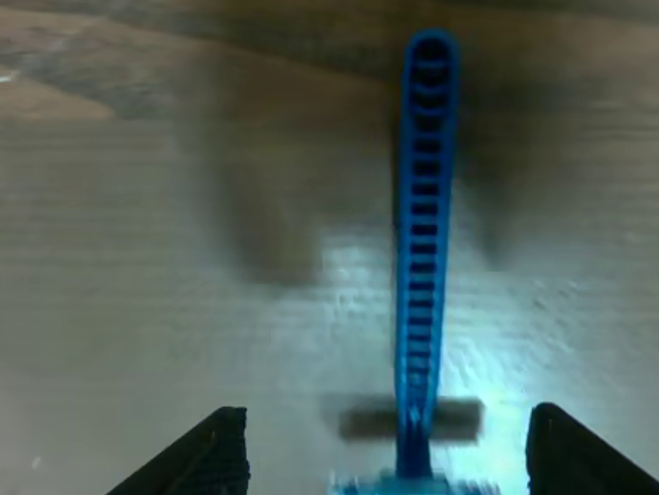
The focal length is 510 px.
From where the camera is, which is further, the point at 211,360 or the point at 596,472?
the point at 211,360

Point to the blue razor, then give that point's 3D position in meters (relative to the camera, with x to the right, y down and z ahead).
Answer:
(428,239), at (0.022, -0.002, 0.107)

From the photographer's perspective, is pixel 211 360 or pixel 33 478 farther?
pixel 33 478

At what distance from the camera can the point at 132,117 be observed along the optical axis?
4.29 inches

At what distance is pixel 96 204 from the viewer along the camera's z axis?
117 millimetres

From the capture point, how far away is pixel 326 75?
0.101 m

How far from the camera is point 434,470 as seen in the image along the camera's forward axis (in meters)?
0.134

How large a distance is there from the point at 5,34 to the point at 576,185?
0.394 feet

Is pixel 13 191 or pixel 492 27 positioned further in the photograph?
pixel 13 191

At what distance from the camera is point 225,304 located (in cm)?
12.3

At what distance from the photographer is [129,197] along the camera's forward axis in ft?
0.380

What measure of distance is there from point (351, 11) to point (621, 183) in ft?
0.216

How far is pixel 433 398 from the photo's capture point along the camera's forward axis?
4.83 inches

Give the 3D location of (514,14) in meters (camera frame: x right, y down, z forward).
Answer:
(0.035, -0.044, 0.093)

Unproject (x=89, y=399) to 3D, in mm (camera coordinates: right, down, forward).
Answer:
(-64, 41, 139)

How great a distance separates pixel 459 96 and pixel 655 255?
0.057 m

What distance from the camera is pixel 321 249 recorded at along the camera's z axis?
0.115 metres

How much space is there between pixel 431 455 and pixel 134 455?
8.3 centimetres
